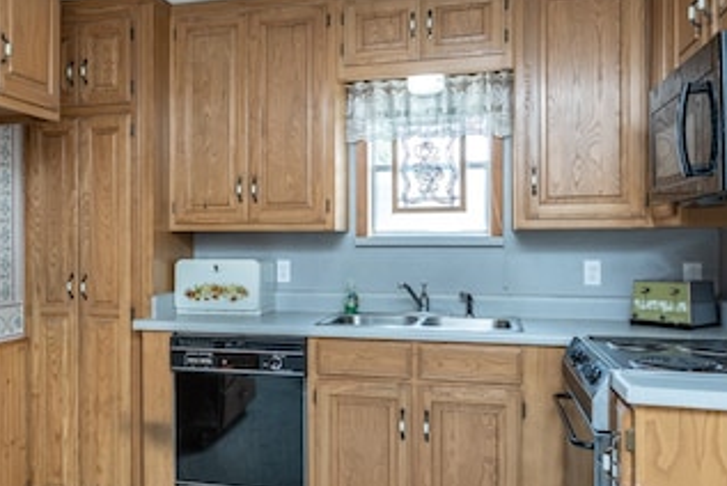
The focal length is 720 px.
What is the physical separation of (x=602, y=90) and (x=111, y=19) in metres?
2.14

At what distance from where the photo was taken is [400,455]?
2990 mm

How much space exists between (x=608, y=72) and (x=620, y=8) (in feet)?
0.84

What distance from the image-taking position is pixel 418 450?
9.78ft

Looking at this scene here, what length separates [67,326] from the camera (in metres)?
3.21

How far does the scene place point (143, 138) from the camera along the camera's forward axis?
3159mm

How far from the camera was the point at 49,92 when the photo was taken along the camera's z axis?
270 centimetres

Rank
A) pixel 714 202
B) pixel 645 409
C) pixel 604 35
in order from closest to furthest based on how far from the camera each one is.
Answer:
pixel 645 409, pixel 714 202, pixel 604 35

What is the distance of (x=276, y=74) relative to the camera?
10.7ft

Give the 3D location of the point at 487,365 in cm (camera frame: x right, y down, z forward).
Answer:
(46, 47, 292)

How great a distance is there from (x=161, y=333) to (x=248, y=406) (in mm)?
506

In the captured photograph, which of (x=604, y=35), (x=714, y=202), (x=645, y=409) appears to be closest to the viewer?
(x=645, y=409)

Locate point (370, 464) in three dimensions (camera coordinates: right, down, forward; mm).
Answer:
(10, 895, 3012)

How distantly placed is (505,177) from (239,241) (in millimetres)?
1319

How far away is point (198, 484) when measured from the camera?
123 inches

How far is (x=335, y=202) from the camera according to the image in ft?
10.7

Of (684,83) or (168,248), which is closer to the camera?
(684,83)

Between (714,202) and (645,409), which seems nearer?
(645,409)

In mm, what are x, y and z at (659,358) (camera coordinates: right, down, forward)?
(857, 341, 2342)

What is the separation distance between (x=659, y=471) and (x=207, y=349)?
71.5 inches

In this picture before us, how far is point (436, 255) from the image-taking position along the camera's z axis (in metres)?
3.48

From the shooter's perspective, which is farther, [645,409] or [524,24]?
[524,24]

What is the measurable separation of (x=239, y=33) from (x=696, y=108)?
197cm
